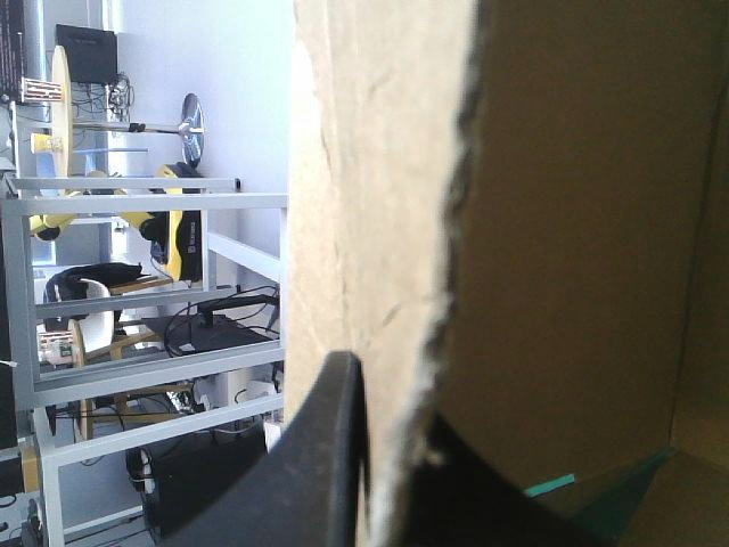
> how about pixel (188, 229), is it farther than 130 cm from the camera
Yes.
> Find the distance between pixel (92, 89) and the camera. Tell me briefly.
Its depth is about 362 cm.
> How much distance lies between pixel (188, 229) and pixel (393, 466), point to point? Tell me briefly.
I get 257 cm.
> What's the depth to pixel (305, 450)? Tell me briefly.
It's 8 cm away.
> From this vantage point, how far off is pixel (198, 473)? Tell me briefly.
206 cm, roughly.
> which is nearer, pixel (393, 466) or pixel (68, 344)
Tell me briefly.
The nearer one is pixel (393, 466).
